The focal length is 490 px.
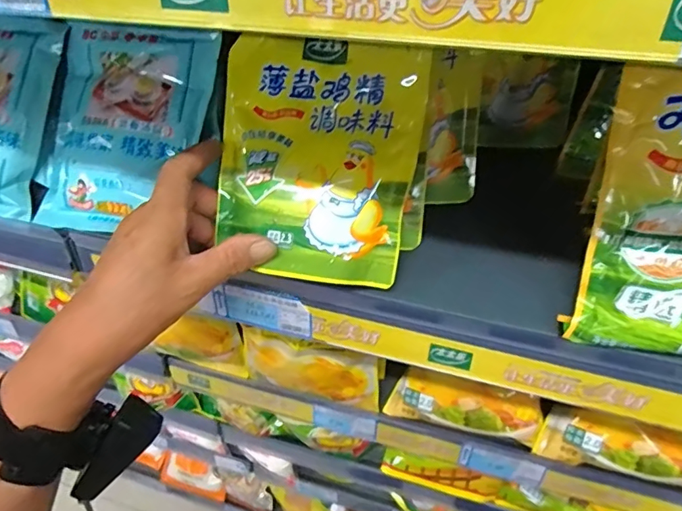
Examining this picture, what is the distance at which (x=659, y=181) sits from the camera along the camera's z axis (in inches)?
11.45

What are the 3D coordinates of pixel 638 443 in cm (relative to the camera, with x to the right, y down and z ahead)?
(27.1, 17.2, 45.0)

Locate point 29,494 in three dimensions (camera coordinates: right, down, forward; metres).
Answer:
(-0.189, 0.146, 0.301)

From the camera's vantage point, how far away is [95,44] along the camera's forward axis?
1.410 ft

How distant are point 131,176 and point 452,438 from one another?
0.400 m

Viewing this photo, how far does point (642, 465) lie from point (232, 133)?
0.462 meters

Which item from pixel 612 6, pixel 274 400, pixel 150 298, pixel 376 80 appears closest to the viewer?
pixel 612 6

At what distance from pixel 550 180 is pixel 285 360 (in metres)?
0.314

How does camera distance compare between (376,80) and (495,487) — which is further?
(495,487)

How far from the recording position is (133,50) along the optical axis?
0.421 metres

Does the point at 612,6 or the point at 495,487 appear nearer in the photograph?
the point at 612,6

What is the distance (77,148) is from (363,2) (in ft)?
1.134

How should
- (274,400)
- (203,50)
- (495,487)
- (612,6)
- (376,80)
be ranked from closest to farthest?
(612,6)
(376,80)
(203,50)
(274,400)
(495,487)

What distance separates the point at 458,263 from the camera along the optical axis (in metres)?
0.372

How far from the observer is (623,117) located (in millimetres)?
298

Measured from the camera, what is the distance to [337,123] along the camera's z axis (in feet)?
1.133

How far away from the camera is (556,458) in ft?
1.559

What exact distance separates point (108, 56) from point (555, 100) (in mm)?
384

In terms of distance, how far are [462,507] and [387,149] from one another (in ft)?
2.161

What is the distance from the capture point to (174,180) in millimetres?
318

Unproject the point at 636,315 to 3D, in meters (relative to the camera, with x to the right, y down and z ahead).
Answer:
(0.181, 0.037, 0.302)

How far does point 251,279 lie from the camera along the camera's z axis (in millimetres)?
373
